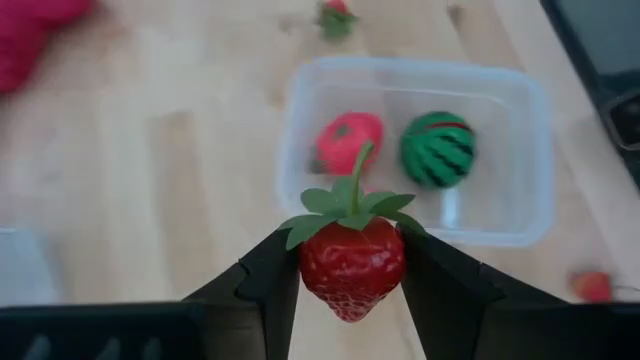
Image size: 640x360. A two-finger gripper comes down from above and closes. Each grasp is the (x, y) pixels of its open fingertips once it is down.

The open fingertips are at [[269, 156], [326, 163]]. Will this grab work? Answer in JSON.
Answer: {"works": true}

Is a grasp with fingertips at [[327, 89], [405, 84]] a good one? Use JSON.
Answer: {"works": false, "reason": "too_narrow"}

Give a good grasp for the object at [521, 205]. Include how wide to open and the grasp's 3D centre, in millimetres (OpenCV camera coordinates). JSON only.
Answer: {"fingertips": [[363, 53], [369, 122]], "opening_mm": 63, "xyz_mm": [36, -78, 263]}

